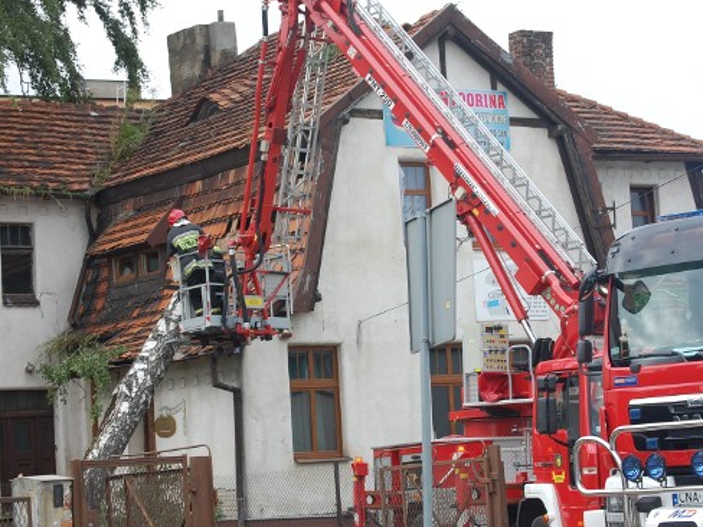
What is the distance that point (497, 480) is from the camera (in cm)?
1546

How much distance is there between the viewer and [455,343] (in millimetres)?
28559

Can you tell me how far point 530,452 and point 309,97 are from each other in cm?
767

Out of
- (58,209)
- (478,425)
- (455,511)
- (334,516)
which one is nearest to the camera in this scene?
(455,511)

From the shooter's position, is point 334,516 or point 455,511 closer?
point 455,511

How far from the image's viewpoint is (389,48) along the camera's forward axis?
74.0 ft

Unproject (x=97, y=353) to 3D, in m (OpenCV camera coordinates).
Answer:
(-4.34, 1.54, 28.14)

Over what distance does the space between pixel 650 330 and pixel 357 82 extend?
12.9 m

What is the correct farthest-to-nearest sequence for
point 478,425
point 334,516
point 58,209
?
point 58,209 → point 334,516 → point 478,425

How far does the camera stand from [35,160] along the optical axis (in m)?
30.9

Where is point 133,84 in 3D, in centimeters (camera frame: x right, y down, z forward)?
(-343, -282, 2595)

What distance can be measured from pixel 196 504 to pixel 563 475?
17.0 ft

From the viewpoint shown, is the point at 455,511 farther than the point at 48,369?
No

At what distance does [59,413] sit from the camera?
97.3 feet

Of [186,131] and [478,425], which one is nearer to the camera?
[478,425]

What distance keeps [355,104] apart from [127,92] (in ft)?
24.7

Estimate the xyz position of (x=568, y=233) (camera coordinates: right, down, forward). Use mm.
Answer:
(2734, -372, 20792)

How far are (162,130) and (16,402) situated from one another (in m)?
6.31

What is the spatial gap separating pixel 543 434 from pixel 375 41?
6.64 meters

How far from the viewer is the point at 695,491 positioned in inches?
559

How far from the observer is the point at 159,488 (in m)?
15.1

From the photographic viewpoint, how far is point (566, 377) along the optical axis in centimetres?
1834

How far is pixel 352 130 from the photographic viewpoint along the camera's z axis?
27.8 meters
